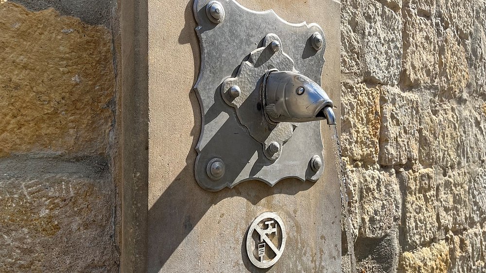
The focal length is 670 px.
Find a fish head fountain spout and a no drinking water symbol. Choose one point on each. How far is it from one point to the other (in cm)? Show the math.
Fish head fountain spout: pixel (295, 99), depth ≈ 137.4 cm
No drinking water symbol: pixel (266, 240), depth ≈ 147.3 cm
Gap across the image ≈ 31.1 cm
Depth gap = 147.3 - 137.4 = 9.9 cm
Distance = √(gap across the image² + depth gap²) = √(31.1² + 9.9²) = 32.6 cm
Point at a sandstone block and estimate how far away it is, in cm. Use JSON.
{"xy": [419, 206], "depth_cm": 205.6}
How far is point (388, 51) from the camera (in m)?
1.95
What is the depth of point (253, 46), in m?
1.45
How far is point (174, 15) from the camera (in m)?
1.33
